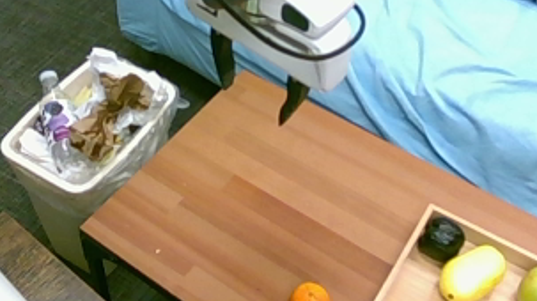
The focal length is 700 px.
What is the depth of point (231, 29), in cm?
78.4
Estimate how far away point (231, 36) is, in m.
0.809
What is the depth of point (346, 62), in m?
0.725
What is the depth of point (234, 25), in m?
0.776
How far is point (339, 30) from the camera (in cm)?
69.2
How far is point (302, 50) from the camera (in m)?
0.720
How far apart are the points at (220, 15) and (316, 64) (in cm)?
13.0
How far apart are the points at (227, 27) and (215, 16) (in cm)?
1.9
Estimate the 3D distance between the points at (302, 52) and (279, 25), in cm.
3.7
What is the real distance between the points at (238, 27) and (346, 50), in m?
0.125
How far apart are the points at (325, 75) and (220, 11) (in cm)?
14.4
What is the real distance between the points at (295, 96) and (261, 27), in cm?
9.2
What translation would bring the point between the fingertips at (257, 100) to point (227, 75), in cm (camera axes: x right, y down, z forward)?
-3.7, -3.0, -0.3
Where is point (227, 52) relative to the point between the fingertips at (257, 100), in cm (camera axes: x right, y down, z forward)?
-3.8, -5.6, -2.9
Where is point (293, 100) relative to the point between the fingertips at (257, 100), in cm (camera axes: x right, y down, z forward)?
3.3, 0.1, -6.7
